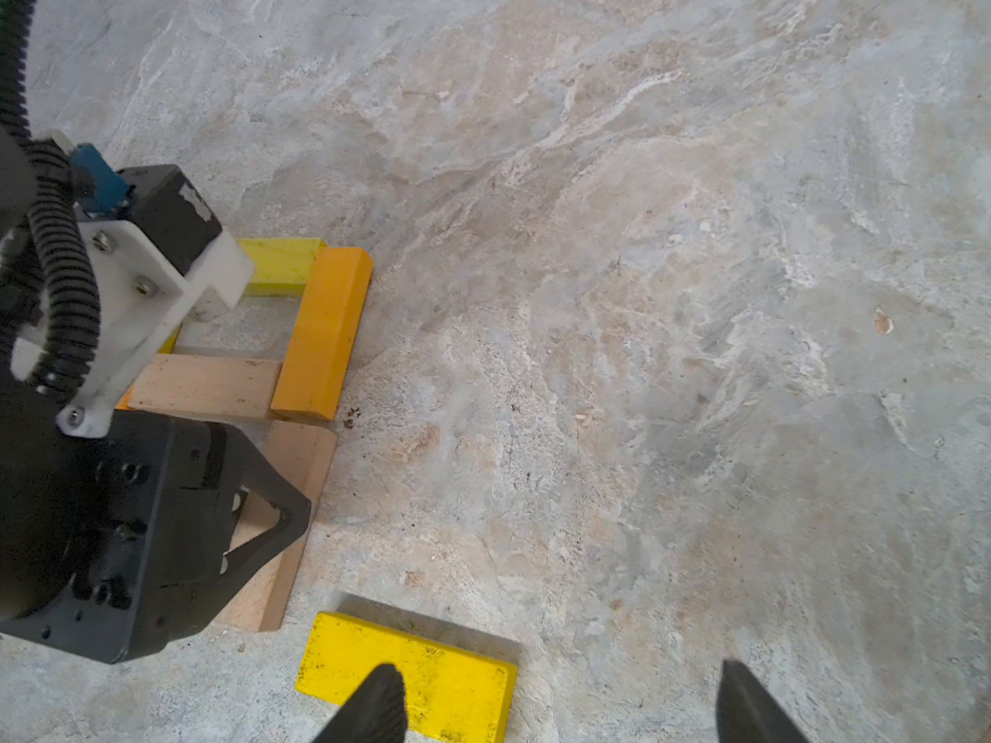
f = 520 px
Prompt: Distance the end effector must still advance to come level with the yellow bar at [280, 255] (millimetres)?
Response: 246 mm from the fingertips.

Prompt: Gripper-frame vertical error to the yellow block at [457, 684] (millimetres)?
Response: It's 108 mm down.

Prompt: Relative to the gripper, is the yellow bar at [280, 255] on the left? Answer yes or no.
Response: Yes.

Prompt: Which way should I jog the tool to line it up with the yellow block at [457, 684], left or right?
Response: Left for the yellow block at [457, 684].

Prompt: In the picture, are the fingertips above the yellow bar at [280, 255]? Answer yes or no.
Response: No.

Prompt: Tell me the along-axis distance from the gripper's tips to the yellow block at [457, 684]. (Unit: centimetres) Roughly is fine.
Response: Roughly 8 cm.

